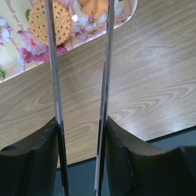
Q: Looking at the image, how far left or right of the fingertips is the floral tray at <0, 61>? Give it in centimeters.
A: Left: 10.7 centimeters
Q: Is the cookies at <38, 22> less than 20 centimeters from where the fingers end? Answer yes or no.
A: Yes
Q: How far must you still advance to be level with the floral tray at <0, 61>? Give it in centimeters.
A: ~9.1 centimeters
